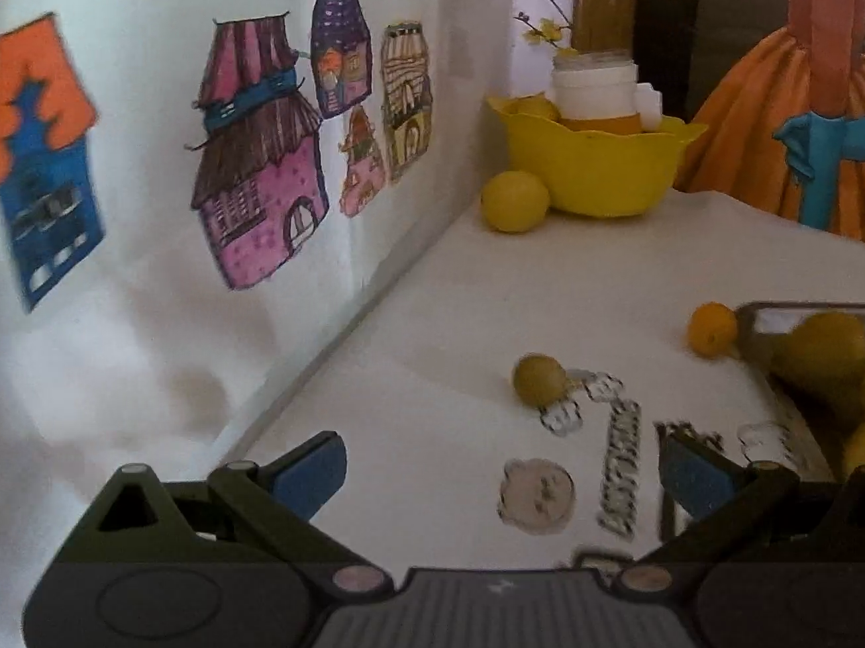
grip width for the lemon at pixel (514, 200): 61 mm.
foreground pick, the yellow bowl vs the orange at pixel (713, 322): The orange.
